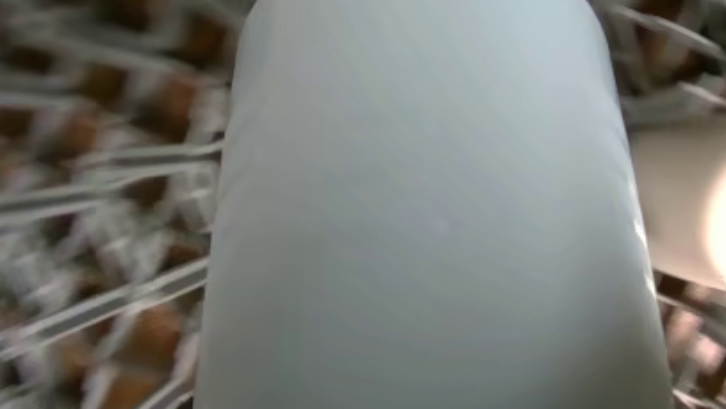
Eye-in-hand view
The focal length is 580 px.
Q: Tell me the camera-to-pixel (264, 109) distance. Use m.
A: 0.089 m
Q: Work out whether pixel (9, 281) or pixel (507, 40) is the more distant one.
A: Pixel (9, 281)
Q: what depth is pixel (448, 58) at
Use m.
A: 0.079 m
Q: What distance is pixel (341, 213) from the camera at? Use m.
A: 0.074 m
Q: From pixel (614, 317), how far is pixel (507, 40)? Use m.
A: 0.041 m
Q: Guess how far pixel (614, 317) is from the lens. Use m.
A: 0.071 m
